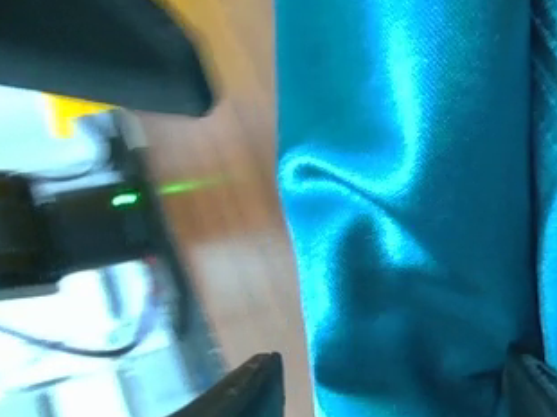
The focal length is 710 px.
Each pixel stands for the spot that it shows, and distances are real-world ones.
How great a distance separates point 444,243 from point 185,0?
0.26 metres

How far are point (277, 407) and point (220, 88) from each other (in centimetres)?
20.8

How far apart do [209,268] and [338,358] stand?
0.30 m

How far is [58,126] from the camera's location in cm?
45.4

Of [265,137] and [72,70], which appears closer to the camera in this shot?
[72,70]

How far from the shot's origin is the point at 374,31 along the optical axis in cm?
13.2

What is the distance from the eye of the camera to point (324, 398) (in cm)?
14.9

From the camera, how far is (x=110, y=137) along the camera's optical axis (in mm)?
610

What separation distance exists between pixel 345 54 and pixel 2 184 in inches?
17.06

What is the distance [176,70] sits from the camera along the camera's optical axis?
11.9 cm

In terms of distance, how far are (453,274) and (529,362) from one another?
0.02 metres

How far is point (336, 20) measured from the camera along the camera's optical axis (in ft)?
0.46

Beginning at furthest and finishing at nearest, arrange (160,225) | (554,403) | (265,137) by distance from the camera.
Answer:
(160,225), (265,137), (554,403)

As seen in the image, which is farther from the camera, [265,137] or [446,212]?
[265,137]

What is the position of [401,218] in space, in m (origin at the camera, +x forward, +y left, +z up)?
(0.130, -0.023, -0.002)

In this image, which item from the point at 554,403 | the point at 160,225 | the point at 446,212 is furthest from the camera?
the point at 160,225

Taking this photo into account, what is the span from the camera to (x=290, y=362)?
31.2cm

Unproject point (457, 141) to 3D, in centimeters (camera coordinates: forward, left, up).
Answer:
(12.2, -3.1, 1.2)

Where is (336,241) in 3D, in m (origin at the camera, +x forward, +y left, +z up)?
(0.141, -0.012, -0.007)

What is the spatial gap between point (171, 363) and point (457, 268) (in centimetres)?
52.0

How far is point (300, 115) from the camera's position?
0.15m

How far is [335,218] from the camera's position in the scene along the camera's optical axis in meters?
0.14

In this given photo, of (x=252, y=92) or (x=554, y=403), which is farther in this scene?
(x=252, y=92)
